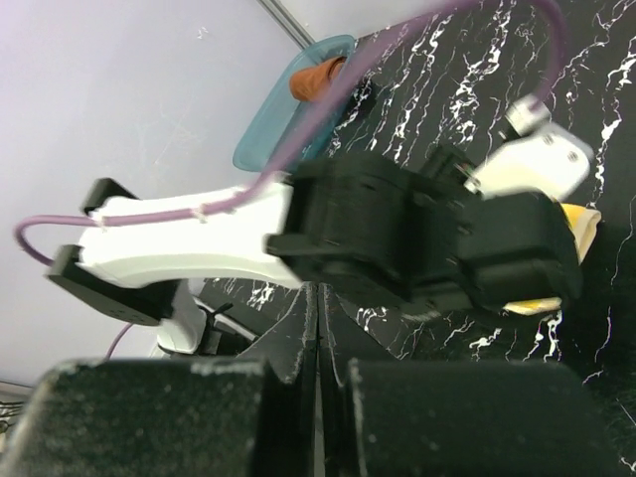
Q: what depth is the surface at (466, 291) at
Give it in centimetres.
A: 23.1 cm
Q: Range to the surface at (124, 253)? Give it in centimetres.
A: 27.9 cm
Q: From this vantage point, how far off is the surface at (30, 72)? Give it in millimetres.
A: 700 mm
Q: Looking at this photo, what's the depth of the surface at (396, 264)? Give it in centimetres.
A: 21.5 cm
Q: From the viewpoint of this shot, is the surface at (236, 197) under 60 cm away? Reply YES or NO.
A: YES
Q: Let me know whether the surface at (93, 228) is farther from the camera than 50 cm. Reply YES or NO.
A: NO
